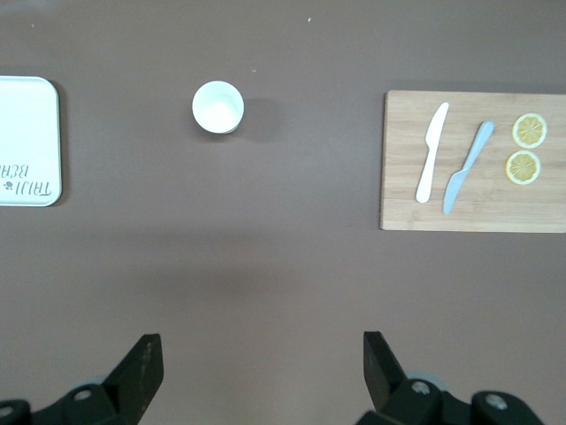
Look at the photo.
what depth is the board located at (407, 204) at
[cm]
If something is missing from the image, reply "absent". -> 59.0 centimetres
